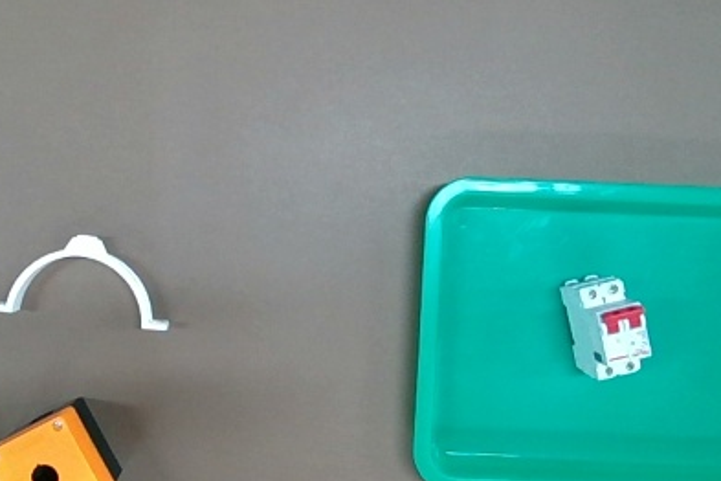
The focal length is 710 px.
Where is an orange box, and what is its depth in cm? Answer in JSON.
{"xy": [55, 470], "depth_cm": 55.8}
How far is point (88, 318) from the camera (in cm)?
61.4
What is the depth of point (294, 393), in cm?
61.7
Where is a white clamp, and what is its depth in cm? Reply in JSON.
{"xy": [85, 246], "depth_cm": 59.5}
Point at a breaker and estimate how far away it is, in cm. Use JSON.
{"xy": [610, 335], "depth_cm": 54.0}
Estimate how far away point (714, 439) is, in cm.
61.4
